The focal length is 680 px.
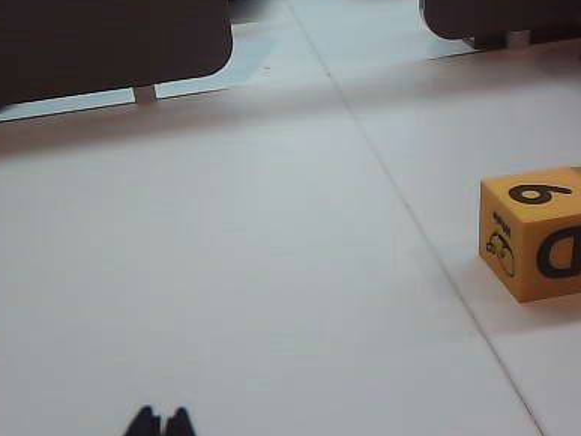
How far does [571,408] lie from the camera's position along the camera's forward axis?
12.66 inches

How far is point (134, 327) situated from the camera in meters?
0.394

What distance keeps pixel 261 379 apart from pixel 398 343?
0.073m

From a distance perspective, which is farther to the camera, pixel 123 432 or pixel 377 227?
pixel 377 227

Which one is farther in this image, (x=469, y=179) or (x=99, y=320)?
(x=469, y=179)

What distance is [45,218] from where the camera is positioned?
1.700 ft

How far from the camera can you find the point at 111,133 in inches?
26.00

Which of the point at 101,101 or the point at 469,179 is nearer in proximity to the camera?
the point at 469,179

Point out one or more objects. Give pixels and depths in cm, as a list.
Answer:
- yellow block (550, 233): 36.9 cm

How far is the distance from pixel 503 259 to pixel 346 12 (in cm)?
66.4

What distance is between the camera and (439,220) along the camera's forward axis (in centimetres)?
46.7

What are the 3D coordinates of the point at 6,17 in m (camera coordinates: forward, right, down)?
(0.650, -0.282, -0.199)

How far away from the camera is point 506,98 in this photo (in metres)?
0.641

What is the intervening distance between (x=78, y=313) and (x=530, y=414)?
25.1 centimetres

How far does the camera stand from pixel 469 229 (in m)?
0.455

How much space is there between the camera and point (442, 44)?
80.3cm

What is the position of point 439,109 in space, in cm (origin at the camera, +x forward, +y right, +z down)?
(63.5, 13.6, -10.0)

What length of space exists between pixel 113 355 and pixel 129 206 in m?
0.174
